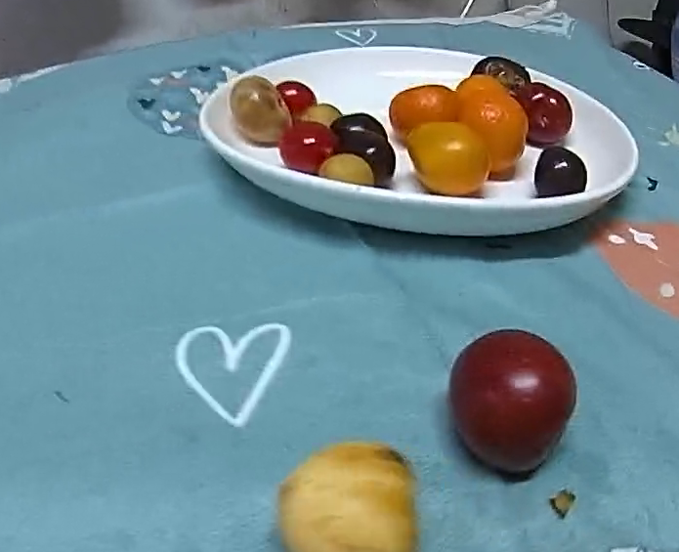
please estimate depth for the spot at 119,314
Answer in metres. 0.236 metres
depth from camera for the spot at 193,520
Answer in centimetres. 16.0 centimetres
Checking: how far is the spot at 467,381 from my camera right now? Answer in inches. 6.8 inches
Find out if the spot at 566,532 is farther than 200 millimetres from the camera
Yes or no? no
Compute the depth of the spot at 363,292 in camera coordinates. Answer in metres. 0.245 metres
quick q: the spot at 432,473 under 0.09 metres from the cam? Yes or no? no
